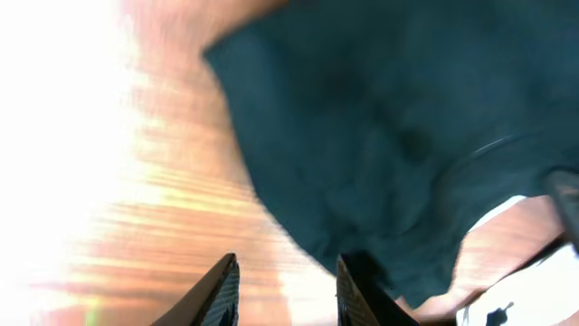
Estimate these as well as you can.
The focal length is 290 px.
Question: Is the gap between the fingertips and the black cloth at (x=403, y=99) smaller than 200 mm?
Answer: Yes

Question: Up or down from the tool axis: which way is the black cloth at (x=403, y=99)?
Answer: Up

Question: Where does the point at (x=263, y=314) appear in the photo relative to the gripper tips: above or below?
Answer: Below

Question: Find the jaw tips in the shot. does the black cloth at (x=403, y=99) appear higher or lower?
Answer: Higher

